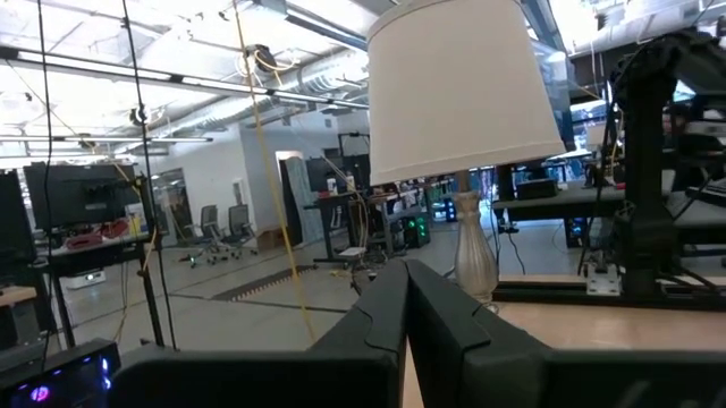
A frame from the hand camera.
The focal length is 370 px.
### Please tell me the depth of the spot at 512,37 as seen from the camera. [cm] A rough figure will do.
The spot at 512,37 appears at a camera distance of 42 centimeters.

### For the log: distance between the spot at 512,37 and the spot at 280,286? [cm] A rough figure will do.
The actual distance between the spot at 512,37 and the spot at 280,286 is close to 438 centimeters.

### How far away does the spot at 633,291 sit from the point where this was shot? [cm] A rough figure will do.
Seen from the camera, the spot at 633,291 lies at a depth of 63 centimeters.

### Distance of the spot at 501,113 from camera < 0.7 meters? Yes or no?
yes

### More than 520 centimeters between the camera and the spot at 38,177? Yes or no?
no

